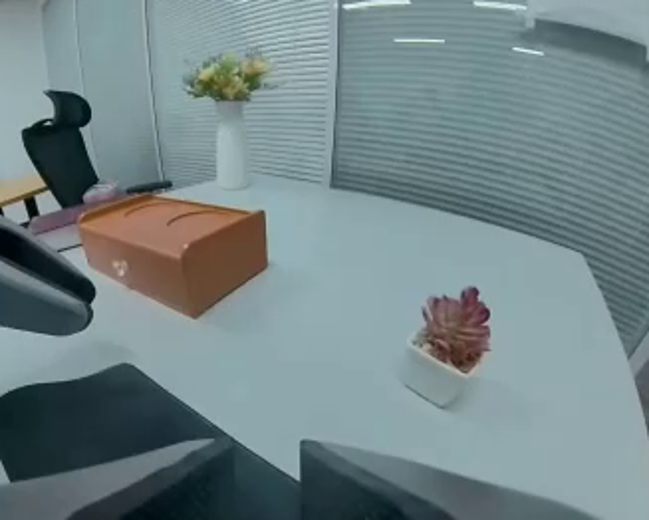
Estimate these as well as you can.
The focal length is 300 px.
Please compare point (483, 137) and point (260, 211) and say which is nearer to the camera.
point (260, 211)
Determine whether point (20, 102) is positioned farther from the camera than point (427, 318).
yep
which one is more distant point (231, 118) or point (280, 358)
point (231, 118)
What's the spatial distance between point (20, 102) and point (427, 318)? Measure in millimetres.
3837
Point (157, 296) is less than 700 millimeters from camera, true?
yep
